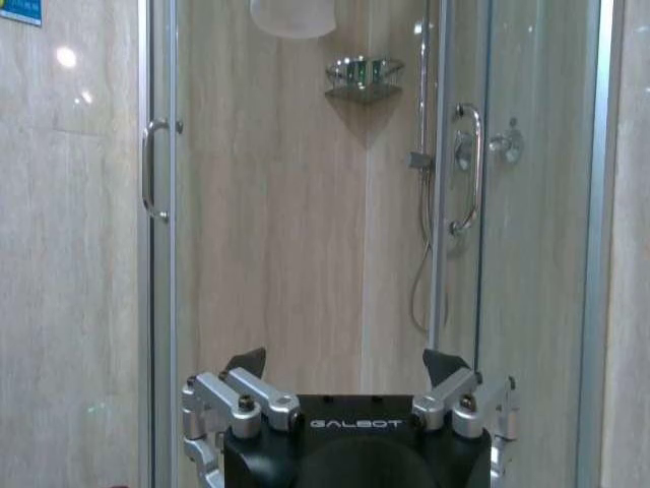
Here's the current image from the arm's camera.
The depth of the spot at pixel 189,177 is 1.105m.
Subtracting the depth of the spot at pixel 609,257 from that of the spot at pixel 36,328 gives 0.232m.
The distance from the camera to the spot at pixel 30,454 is 0.944m.
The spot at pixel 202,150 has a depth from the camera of 1.131m.
